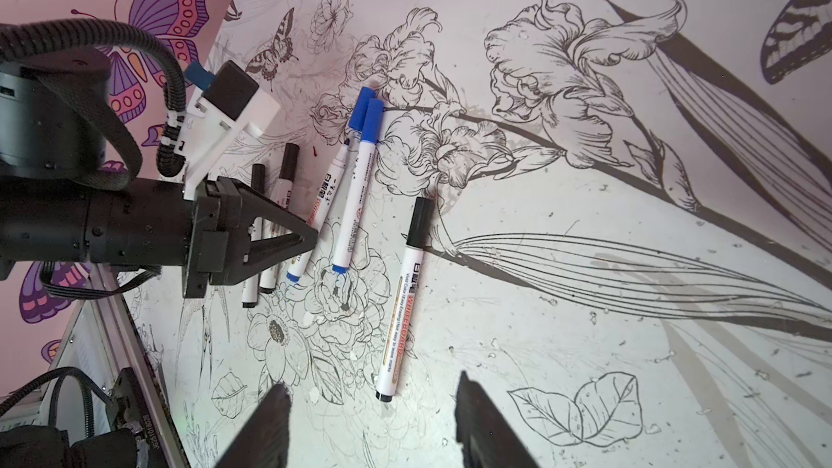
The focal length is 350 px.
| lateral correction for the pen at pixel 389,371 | right |
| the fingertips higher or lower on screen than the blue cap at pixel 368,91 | lower |
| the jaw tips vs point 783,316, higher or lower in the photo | lower |
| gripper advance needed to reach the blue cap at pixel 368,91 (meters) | 0.245 |
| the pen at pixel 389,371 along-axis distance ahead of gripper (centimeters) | 10.9 |
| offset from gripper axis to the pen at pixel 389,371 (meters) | 0.015 right / 0.122 down |
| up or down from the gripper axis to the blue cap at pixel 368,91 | up |
